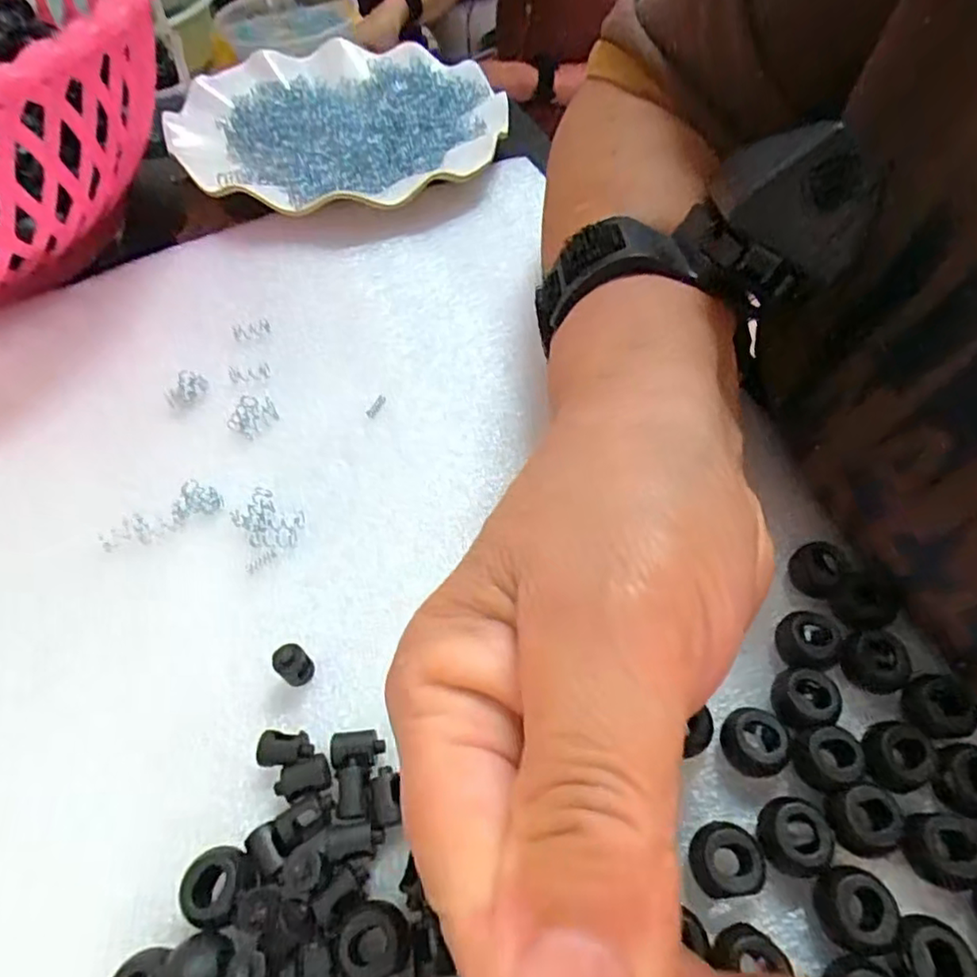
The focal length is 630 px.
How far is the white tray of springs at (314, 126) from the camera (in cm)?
35.8
